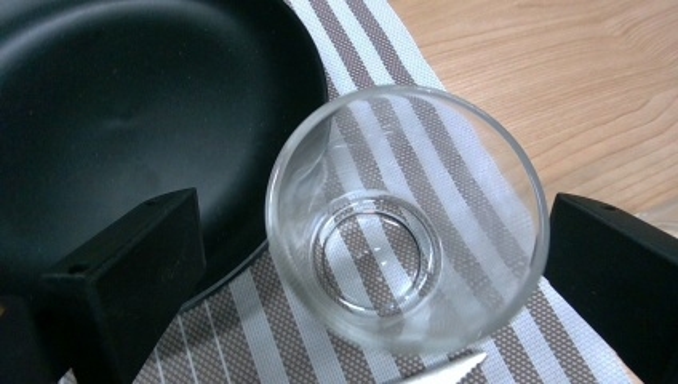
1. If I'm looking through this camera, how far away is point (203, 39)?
That's 203 millimetres.
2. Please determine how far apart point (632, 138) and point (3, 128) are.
Around 344 millimetres.
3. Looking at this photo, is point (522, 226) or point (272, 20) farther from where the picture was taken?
It's point (272, 20).
